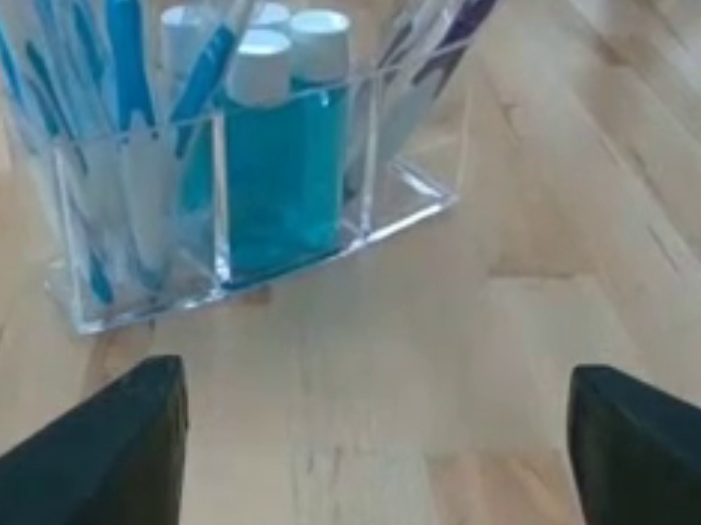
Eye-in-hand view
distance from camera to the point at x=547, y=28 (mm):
605
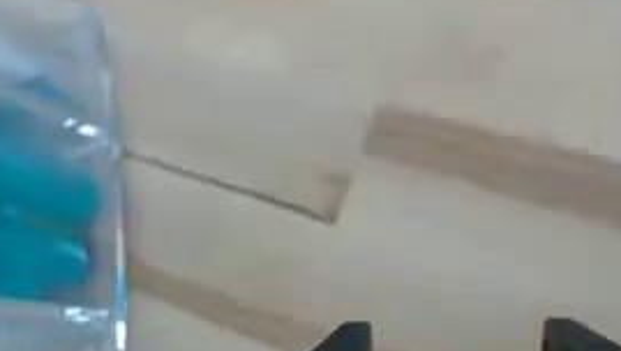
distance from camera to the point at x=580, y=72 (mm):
223
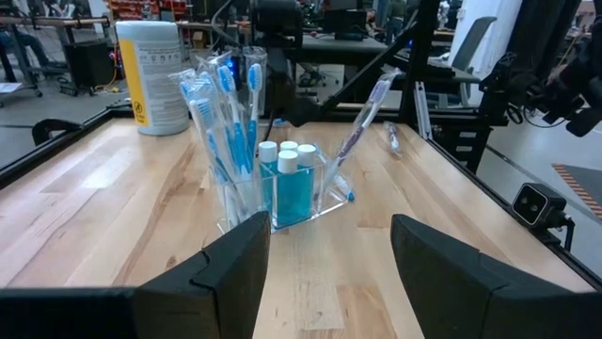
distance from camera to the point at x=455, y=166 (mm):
573
